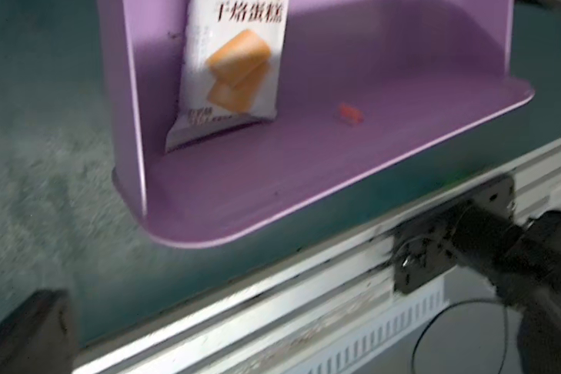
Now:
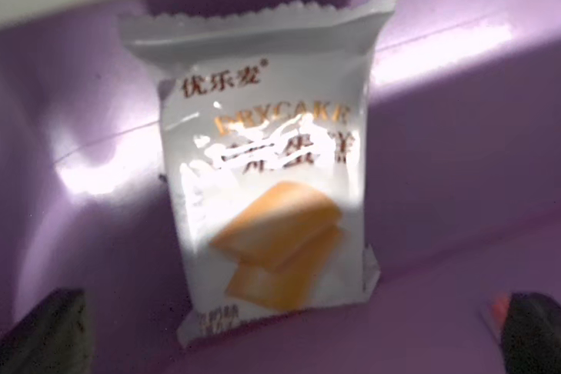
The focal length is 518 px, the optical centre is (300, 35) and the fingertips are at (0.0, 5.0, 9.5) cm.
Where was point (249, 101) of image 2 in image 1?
out of view
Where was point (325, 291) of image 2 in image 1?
[256, 104]
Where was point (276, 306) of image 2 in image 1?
[232, 109]
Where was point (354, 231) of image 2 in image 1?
[274, 68]
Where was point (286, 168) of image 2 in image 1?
[249, 21]
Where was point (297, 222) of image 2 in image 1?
[250, 57]
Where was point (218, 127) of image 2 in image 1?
out of view
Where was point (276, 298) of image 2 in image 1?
[233, 104]
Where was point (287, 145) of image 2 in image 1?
[252, 7]
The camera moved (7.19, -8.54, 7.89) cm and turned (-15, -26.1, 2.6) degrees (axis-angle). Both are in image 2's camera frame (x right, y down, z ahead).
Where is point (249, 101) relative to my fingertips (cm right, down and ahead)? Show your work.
In image 1: out of view, so can't triangulate
Estimated depth ≈ 10.8 cm
Right of the camera = (x - centre x) · depth / focal length = (249 - 300) · 10.8 / 518 = -1.1 cm
Down from the camera = (y - centre y) · depth / focal length = (101 - 35) · 10.8 / 518 = 1.4 cm
Offset = (right, down, depth) - fingertips = (-1.1, 1.4, 10.8) - (0.0, 5.0, 9.5) = (-1.1, -3.6, 1.3) cm
If I closed now, would that point be between the fingertips? no
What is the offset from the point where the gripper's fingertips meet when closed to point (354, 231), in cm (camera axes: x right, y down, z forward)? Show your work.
In image 1: (274, 68)
Lens distortion: small
With the camera's turn undone = (274, 68) rotated by (15, 26.1, -2.6) degrees = (524, -79)
Shift in y = -79 - 231 = -310 px
Pixels from centre = -79 - 35 = -114 px
Depth = (focal length · move down - pixels from centre · move ahead) / shift = (518 · (-8.54) - (-114) · 7.89) / (-310) = (-4423.72 - (-899.46)) / (-310) = -3524.26 / (-310) = 11.4 cm
Right of the camera ≈ 1.2 cm
Down from the camera ≈ 4.0 cm
Offset = (right, down, depth) - fingertips = (1.2, 4.0, 11.4) - (0.0, 5.0, 9.5) = (1.2, -1.0, 1.9) cm
If I closed now, would that point be between the fingertips? no
